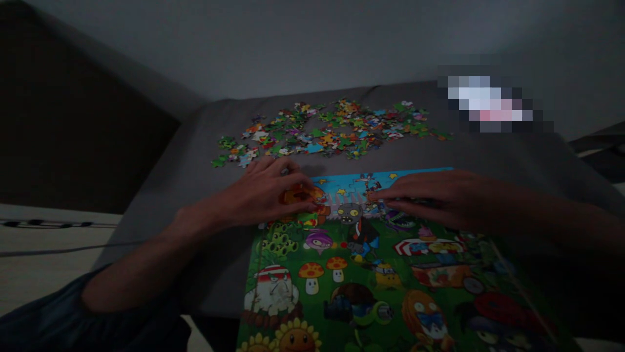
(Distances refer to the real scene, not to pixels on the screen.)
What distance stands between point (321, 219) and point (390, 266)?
10.3 centimetres

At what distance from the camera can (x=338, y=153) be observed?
0.906 ft

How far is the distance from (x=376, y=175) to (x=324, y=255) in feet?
0.539

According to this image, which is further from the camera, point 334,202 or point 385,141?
point 385,141

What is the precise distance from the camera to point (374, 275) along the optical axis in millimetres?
175

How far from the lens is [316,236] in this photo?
205 millimetres

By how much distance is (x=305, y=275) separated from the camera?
18.3 cm

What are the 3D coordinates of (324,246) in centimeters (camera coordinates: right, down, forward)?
(0.9, 11.8, 19.8)

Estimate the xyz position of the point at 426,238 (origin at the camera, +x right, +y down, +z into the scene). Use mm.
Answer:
(133, 99, 190)

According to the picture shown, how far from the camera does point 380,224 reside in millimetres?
206

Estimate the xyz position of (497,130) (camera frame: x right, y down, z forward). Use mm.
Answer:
(304, -105, 264)

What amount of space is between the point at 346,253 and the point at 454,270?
114 millimetres

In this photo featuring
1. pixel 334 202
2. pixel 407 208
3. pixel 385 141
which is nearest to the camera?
pixel 407 208

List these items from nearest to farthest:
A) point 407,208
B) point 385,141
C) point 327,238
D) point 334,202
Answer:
point 407,208 → point 327,238 → point 334,202 → point 385,141

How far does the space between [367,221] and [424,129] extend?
0.238 metres

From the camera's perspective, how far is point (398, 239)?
193 millimetres

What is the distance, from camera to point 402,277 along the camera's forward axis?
171mm

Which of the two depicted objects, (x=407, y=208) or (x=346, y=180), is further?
(x=346, y=180)

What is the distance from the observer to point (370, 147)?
27.5 cm

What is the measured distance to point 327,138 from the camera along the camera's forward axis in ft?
0.969

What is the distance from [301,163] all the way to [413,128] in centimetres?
21.5

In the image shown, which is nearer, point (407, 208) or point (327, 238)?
point (407, 208)

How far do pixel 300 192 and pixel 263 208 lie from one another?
0.078m
